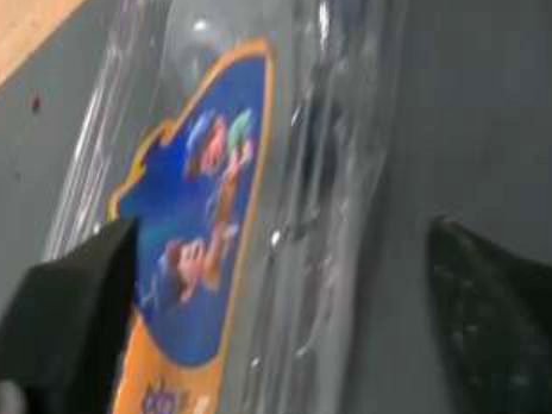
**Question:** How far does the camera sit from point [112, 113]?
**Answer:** 10.4 in.

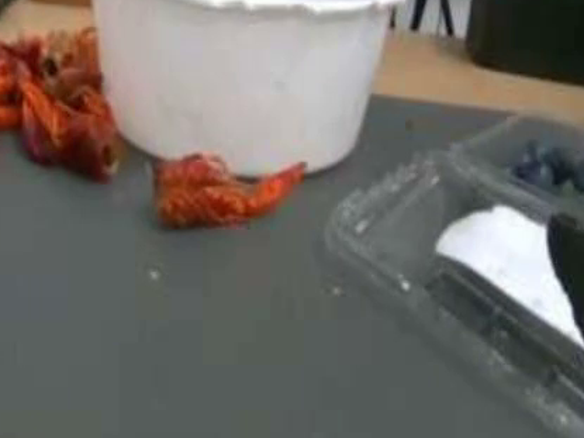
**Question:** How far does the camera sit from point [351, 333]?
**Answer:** 12.9 in.

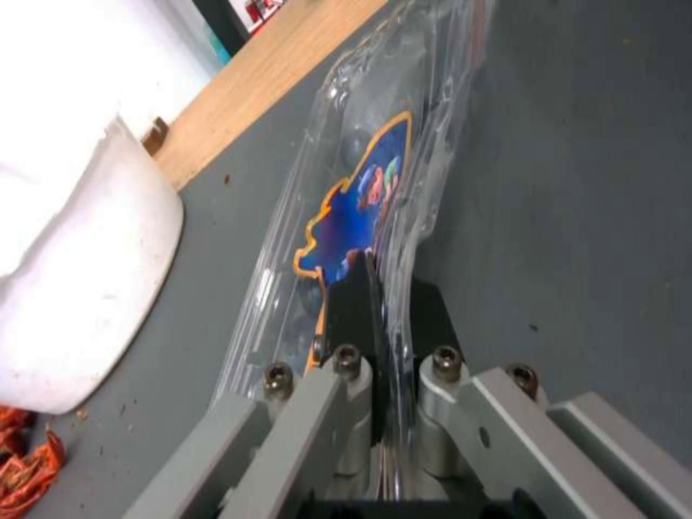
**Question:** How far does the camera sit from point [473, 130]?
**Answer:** 6.6 in.

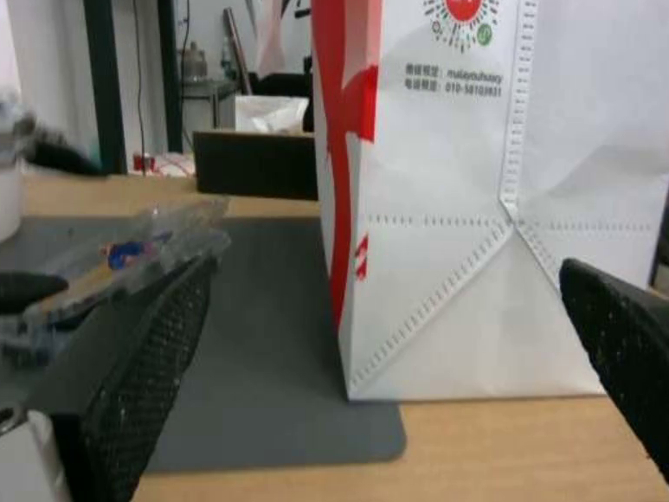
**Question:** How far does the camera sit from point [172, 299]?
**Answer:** 3.8 in.

